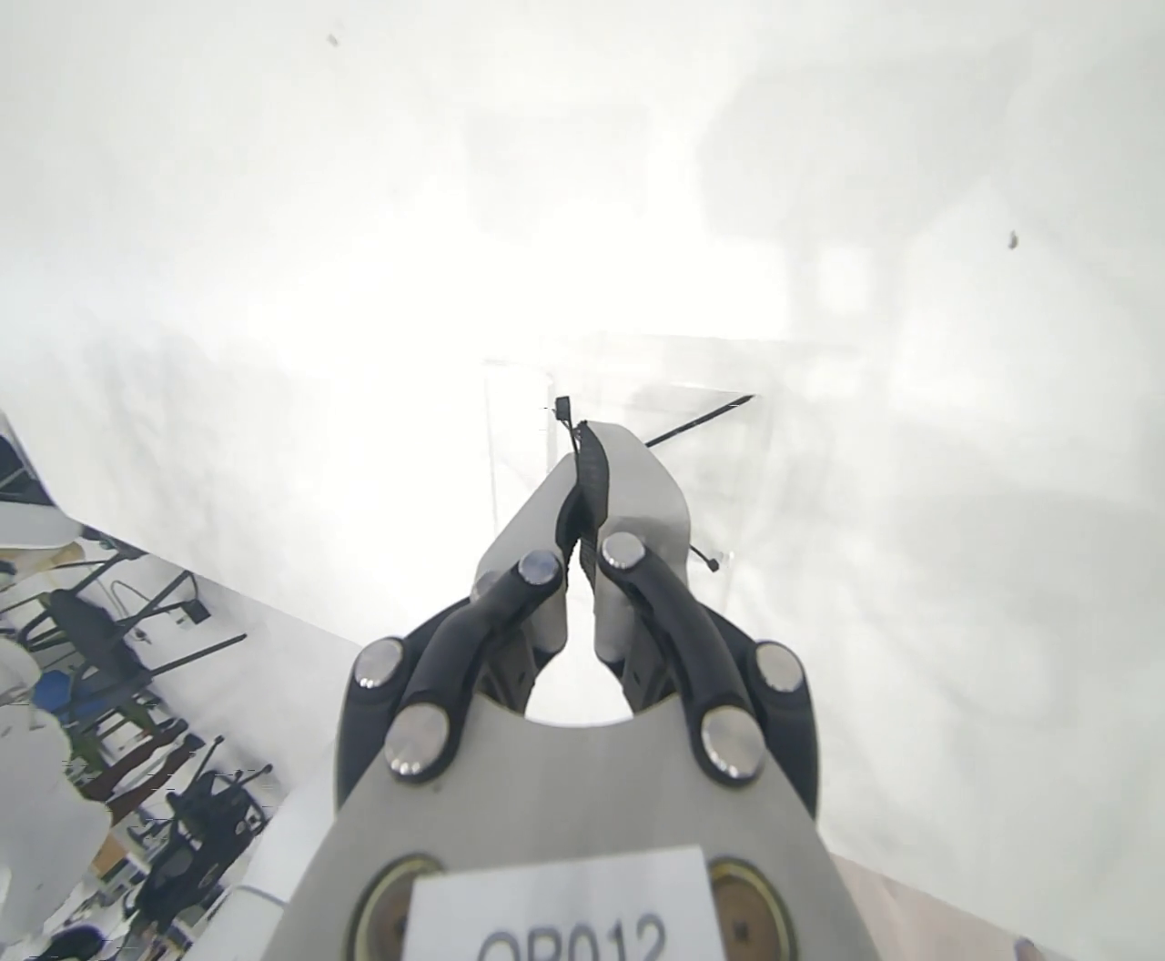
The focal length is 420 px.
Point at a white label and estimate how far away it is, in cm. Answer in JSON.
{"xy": [644, 905], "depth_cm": 5.6}
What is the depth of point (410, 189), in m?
0.17
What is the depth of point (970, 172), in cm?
11.0
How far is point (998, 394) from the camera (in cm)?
12.5
